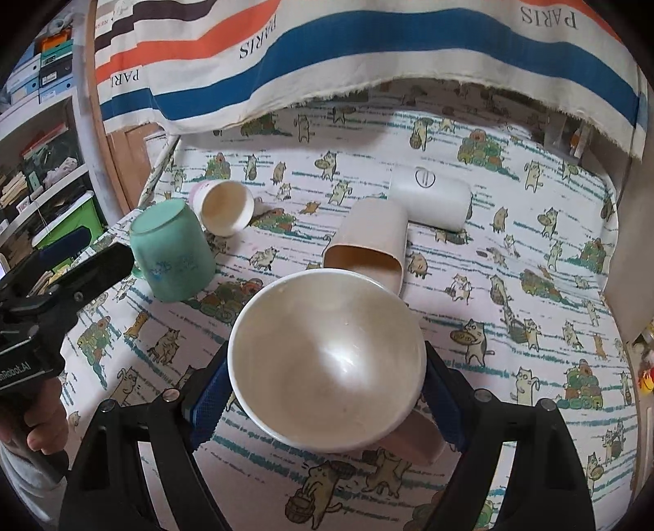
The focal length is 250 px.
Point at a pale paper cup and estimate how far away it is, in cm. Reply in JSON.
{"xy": [368, 244], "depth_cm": 19.3}
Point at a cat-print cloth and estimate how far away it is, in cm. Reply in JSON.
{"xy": [505, 295], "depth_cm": 23.9}
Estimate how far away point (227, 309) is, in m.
0.236
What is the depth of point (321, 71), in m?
0.229
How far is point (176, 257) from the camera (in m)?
0.218
